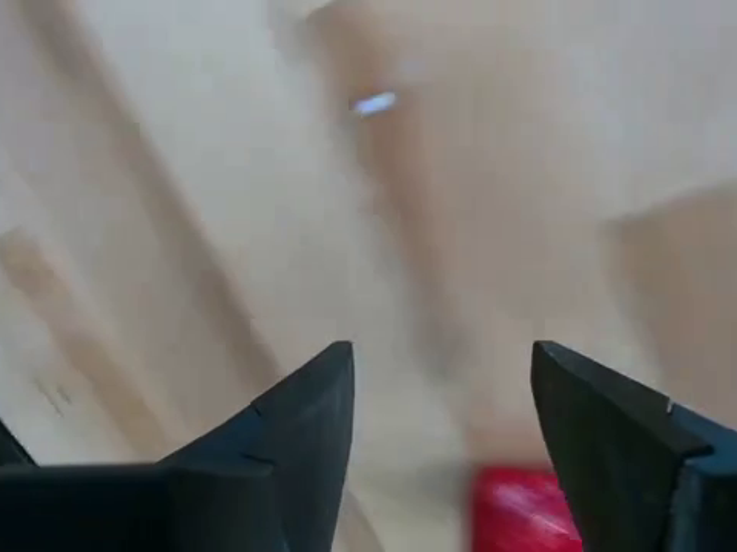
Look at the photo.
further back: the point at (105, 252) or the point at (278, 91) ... The point at (105, 252)
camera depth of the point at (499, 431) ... 5 inches
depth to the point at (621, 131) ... 4 inches
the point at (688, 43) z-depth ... 4 inches
